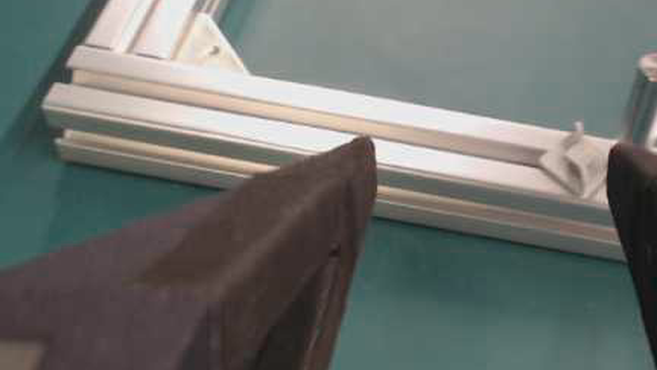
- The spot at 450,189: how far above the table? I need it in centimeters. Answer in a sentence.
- Measured up from the table, the spot at 450,189 is at 2.0 centimeters.
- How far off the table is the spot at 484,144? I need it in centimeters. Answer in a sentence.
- Measured up from the table, the spot at 484,144 is at 2.4 centimeters.
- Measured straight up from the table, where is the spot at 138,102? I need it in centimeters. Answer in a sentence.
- Measured up from the table, the spot at 138,102 is at 2.5 centimeters.
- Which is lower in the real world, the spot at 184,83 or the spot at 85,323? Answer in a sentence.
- Of the spot at 184,83 and the spot at 85,323, the spot at 184,83 is lower.
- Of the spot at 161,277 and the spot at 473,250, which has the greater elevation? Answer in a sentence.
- Of the spot at 161,277 and the spot at 473,250, the spot at 161,277 is higher.
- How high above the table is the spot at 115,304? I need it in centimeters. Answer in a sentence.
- The spot at 115,304 is 22.2 centimeters above the table.
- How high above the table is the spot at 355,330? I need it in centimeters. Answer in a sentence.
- Measured up from the table, the spot at 355,330 is at 0.0 centimeters.
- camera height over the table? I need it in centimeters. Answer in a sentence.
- The lens's height over the table is 28.3 centimeters.
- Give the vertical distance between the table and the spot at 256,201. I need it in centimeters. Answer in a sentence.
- The spot at 256,201 is 20.4 centimeters above the table.
